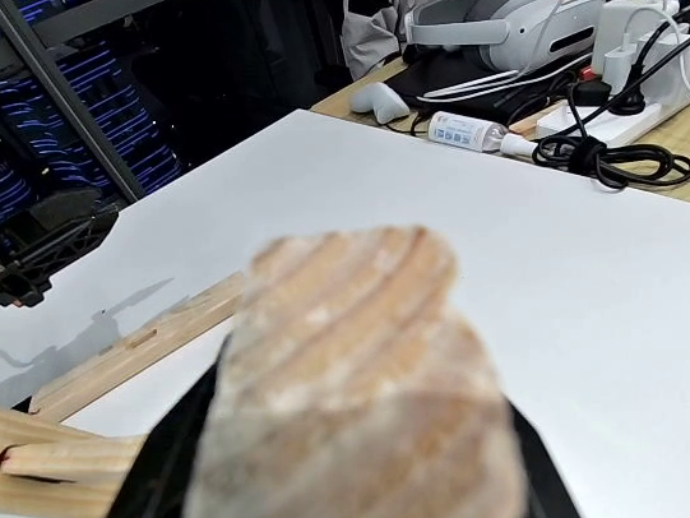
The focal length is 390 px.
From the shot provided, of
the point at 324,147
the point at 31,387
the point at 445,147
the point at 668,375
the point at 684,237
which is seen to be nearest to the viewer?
the point at 668,375

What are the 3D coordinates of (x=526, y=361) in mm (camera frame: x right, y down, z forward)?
(123, 70, 258)

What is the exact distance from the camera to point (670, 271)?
0.915 ft

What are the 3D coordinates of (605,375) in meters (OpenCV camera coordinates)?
(0.164, 0.073, 0.238)

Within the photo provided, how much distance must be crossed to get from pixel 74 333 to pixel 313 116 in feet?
1.545

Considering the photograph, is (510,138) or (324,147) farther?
(324,147)

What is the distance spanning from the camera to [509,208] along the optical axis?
37.2 centimetres

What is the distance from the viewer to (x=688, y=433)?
20.4 centimetres

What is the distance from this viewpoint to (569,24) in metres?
0.508

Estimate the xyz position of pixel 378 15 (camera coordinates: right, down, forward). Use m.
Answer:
(0.081, -0.591, 1.003)

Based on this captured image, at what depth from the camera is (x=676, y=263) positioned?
282 mm

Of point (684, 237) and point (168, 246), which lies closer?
point (684, 237)

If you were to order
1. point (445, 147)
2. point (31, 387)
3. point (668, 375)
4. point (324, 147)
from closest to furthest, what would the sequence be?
1. point (668, 375)
2. point (31, 387)
3. point (445, 147)
4. point (324, 147)

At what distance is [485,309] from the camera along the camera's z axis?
297 millimetres

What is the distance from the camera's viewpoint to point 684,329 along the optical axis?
0.807 feet

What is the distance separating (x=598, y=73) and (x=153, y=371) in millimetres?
557

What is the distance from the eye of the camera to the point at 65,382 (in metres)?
0.340

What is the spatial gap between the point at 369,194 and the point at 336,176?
0.070 m

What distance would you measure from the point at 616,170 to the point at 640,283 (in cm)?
12.9

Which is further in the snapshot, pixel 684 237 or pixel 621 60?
pixel 621 60

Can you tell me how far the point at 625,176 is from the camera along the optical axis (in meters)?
0.352

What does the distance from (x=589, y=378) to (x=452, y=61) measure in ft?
1.753

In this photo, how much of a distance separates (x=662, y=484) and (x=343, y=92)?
0.704 meters
